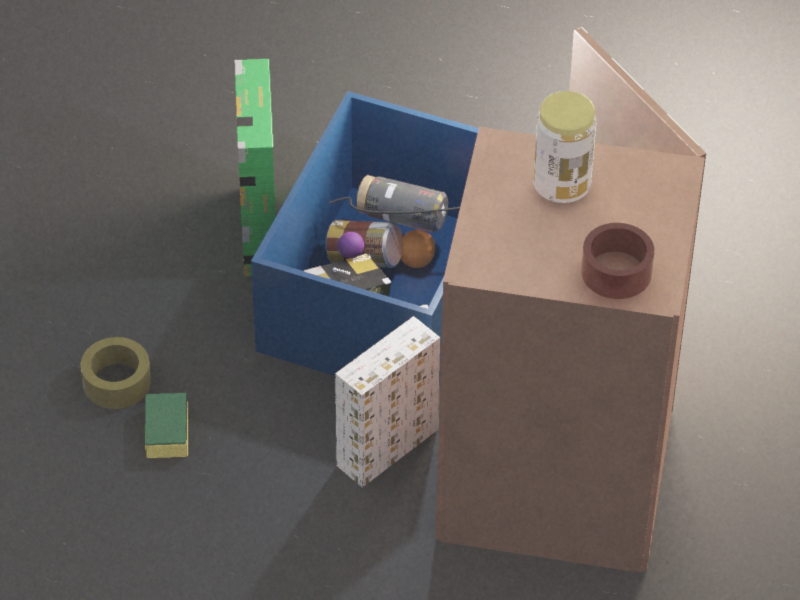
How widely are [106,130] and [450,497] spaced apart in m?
1.053

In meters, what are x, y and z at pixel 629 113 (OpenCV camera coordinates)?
(0.336, -0.273, 4.087)

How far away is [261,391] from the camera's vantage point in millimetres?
4441

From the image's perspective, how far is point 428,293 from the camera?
457.4 centimetres

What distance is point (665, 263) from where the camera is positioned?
3.828 metres

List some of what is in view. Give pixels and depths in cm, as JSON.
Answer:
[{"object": "jar", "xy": [402, 200], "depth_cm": 450.6}, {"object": "can", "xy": [374, 238], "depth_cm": 451.8}]

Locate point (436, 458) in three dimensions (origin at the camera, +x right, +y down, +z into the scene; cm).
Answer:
(5.7, 24.7, 435.6)

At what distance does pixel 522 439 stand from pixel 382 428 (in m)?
0.305

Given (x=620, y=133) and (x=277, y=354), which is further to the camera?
(x=277, y=354)

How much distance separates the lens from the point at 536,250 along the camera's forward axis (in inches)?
151.27

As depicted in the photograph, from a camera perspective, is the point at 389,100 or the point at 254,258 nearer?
the point at 254,258

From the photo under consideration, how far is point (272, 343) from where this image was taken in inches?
175.66

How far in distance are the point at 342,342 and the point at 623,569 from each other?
574mm

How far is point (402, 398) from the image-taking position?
13.927 ft

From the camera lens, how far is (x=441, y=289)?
4293 millimetres

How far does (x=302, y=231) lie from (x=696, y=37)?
901 millimetres

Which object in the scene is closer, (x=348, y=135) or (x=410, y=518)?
(x=410, y=518)

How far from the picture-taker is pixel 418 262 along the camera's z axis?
15.007 feet
